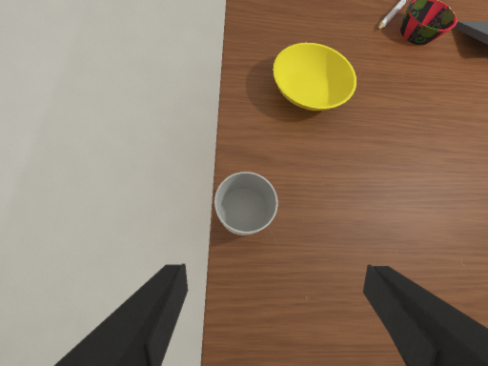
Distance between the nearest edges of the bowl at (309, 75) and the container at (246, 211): 4.4 inches
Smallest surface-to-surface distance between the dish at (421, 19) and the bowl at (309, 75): 5.6 inches
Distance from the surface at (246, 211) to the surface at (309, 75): 8.4 inches
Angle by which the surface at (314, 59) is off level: 47°
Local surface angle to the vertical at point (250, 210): 90°
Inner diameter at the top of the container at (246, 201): 2.2 inches
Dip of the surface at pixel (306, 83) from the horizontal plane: 0°
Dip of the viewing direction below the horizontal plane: 70°
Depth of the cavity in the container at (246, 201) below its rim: 1.5 inches
